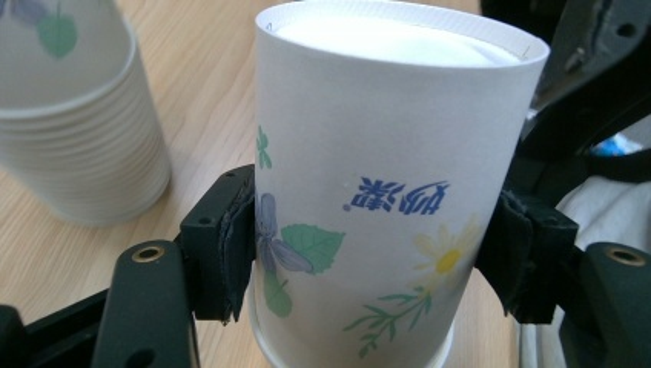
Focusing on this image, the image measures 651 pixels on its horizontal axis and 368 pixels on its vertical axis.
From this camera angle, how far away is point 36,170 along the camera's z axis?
14.1cm

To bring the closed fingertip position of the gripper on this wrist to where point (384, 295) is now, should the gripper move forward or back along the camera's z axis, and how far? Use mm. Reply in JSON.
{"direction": "back", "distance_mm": 40}

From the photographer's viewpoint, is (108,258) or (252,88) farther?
(252,88)

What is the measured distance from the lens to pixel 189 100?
0.816 feet

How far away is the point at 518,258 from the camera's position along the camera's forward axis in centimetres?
7.3

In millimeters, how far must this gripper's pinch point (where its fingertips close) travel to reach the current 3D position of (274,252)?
42

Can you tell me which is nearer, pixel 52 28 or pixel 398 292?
pixel 398 292

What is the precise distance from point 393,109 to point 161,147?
0.173 m

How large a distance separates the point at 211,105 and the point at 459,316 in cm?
22.9

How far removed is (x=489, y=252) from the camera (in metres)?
0.084

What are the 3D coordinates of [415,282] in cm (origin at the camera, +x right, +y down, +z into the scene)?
(2.0, 2.2, 7.3)

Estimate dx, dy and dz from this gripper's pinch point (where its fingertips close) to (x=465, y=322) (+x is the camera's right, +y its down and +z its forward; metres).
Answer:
(0.080, 0.082, 0.099)

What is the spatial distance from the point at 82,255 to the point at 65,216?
0.076 feet

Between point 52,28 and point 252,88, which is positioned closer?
point 52,28

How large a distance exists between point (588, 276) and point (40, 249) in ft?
0.764

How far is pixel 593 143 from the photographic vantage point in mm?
285

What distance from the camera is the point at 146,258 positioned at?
0.216 feet

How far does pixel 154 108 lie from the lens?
17.1cm

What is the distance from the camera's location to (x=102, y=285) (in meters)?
0.176

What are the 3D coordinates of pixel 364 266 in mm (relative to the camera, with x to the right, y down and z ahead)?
(8, 17, 69)

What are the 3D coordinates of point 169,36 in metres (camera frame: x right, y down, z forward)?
(-0.130, -0.124, 0.276)

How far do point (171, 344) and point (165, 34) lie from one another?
29.6 cm

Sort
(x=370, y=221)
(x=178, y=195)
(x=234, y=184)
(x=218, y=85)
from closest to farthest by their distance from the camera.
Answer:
(x=370, y=221) → (x=234, y=184) → (x=178, y=195) → (x=218, y=85)

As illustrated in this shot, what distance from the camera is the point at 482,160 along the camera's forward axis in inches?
2.37

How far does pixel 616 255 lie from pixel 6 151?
19.3cm

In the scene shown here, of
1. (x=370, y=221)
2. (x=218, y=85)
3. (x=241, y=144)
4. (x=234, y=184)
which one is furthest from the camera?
(x=218, y=85)

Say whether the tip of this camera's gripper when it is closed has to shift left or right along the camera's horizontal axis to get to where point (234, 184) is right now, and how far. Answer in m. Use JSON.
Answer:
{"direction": "left", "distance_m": 0.033}
